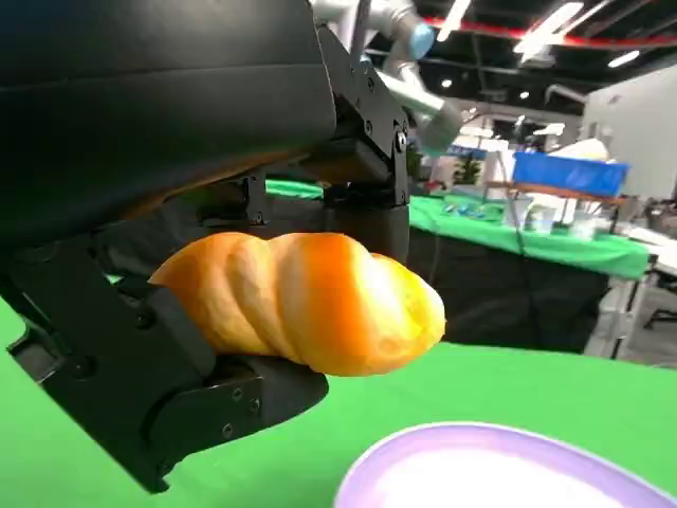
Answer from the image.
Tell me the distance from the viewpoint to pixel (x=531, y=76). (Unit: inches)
The estimated depth of pixel (x=531, y=76) from the camera is 211.6 in.
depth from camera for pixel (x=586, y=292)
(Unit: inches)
From where the picture was taken, pixel (x=586, y=292) is about 34.4 in away.
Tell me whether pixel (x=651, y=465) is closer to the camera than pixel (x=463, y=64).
Yes.
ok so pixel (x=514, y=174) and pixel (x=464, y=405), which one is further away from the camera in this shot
Looking at pixel (x=514, y=174) and pixel (x=464, y=405), the one further back is pixel (x=514, y=174).
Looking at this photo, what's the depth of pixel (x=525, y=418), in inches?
The distance between the lens and pixel (x=525, y=418) is 12.8 in.
